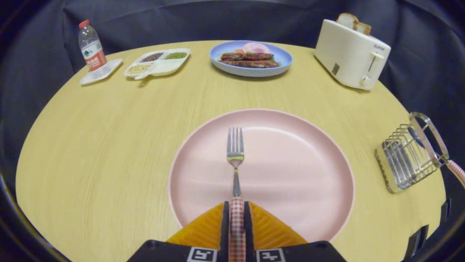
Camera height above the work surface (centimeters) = 18
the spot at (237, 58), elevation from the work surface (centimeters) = 4
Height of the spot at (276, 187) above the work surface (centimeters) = 0
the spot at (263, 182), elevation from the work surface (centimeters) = 0
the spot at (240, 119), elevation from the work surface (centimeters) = 2
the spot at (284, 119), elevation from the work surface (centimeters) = 2
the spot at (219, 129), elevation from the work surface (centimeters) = 2
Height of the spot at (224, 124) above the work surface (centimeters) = 2
